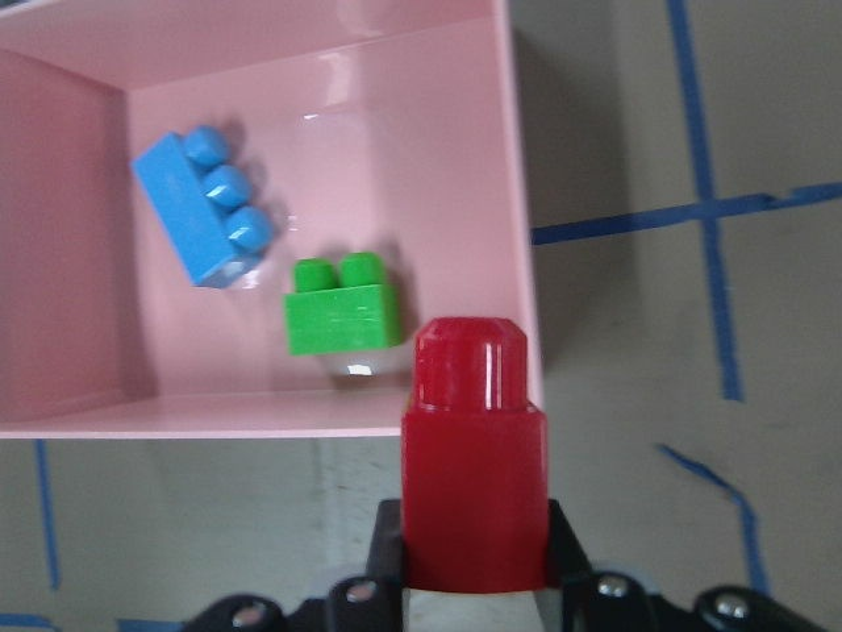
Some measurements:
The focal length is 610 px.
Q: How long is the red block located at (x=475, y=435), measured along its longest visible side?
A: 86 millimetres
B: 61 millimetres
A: B: 61 millimetres
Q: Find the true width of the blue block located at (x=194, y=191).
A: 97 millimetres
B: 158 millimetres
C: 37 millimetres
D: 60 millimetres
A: D: 60 millimetres
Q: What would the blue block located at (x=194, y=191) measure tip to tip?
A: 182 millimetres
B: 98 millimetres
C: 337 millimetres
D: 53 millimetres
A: B: 98 millimetres
